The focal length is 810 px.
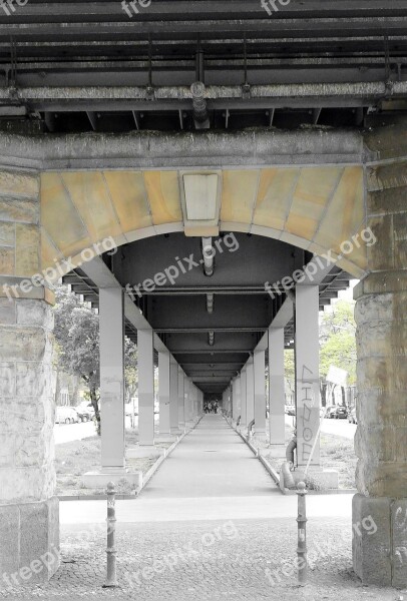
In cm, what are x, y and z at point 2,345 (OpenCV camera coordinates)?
(-228, 51, 921)

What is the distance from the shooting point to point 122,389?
19.1 metres

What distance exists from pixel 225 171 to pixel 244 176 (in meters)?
0.23

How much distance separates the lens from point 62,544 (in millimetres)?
11570

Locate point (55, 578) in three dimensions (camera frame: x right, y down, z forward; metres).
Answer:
(-1.70, 3.19, 9.31)

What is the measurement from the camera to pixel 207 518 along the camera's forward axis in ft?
47.0

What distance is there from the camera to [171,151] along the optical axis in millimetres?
9586

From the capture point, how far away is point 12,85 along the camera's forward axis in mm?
8609

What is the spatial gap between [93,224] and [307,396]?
10.6 m

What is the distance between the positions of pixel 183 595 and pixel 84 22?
595 centimetres

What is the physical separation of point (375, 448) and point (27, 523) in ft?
13.1

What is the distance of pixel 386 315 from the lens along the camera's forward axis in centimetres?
934

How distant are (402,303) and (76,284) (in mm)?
13992

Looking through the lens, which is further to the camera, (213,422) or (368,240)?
(213,422)

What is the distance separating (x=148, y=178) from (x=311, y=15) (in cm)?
281

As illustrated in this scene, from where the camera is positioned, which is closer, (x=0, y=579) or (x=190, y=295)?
(x=0, y=579)

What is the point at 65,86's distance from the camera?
28.4ft

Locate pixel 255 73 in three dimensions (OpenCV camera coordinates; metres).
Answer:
(0.56, -2.48, 8.86)

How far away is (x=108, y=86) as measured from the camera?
28.2 feet

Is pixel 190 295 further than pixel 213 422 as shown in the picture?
No

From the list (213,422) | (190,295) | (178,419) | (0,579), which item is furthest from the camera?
(213,422)

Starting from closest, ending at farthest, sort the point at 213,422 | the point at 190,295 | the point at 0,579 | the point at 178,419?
1. the point at 0,579
2. the point at 190,295
3. the point at 178,419
4. the point at 213,422

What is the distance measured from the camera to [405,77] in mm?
8930
